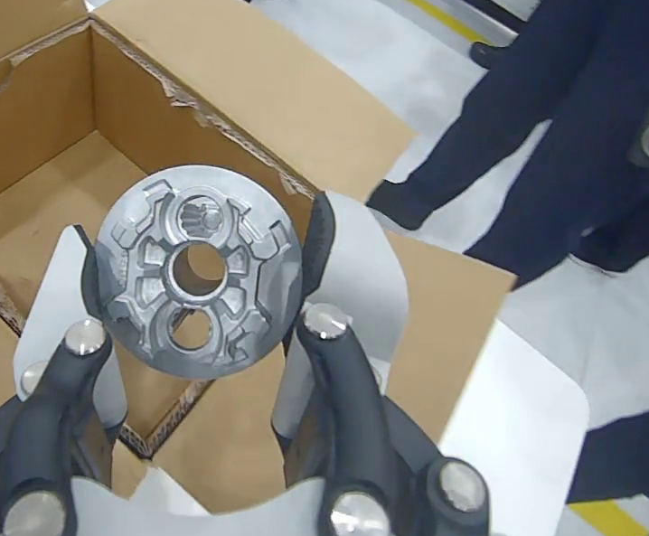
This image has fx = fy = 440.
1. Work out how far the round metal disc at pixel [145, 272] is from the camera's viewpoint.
Roughly 4.4 in.
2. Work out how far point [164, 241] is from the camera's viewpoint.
Roughly 4.4 in.
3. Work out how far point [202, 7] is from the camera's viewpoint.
Roughly 14.5 in.
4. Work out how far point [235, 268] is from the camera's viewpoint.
Roughly 4.6 in.
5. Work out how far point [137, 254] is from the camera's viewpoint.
Roughly 4.4 in.
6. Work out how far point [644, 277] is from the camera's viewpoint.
Roughly 67.7 in.
